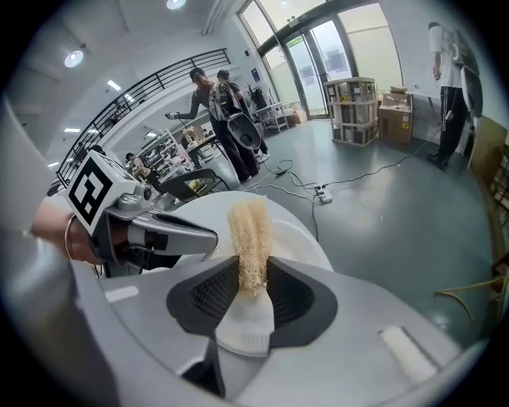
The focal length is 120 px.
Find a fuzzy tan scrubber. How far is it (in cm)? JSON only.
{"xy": [248, 218], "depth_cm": 9.5}
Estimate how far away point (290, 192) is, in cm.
116.2
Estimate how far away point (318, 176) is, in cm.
117.7
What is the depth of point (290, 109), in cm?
283.2
